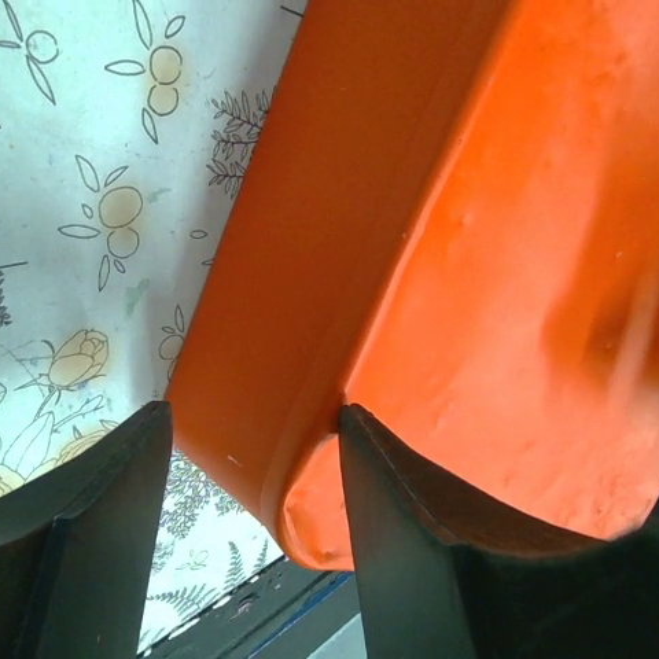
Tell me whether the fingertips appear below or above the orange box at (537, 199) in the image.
In the image, the fingertips are below the orange box at (537, 199).
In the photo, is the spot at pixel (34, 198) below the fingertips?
No.
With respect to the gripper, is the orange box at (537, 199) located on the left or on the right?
Confirmed: right.
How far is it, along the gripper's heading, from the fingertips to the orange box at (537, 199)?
Approximately 1.7 in.
